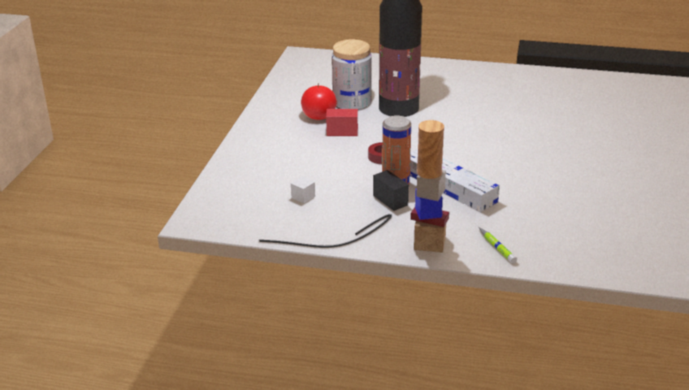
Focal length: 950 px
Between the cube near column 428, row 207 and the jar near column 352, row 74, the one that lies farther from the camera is the jar.
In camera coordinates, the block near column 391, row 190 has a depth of 1.70 m.
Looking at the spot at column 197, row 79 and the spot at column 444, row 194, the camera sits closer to the spot at column 444, row 194.
